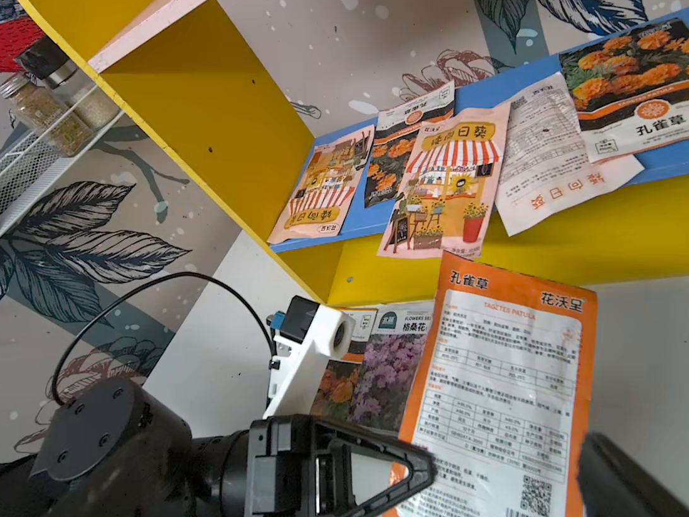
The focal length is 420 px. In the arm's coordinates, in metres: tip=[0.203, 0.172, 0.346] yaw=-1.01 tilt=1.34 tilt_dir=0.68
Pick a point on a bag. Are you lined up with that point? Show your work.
Bag: pixel (503, 395)
Where the gripper would land if lowered vertically: below the image
Error right in the image ≈ 0.004 m
Error up in the image ≈ 0.093 m
Image right, in the arm's axes = (cos(yaw), sin(yaw)) = (cos(-1.01), sin(-1.01)) = (0.532, -0.847)
Image up, in the arm's axes = (-sin(yaw), cos(yaw)) = (0.847, 0.532)
Move = error right × image right + error up × image up = 0.004 × (0.532, -0.847) + 0.093 × (0.847, 0.532) = (0.081, 0.046) m
Goal = tip + move = (0.203, 0.172) + (0.081, 0.046) = (0.284, 0.218) m
Length of the move = √(0.081² + 0.046²) = 0.093 m
Lined up (within 0.02 m)? 0.093 ≥ 0.02, so no
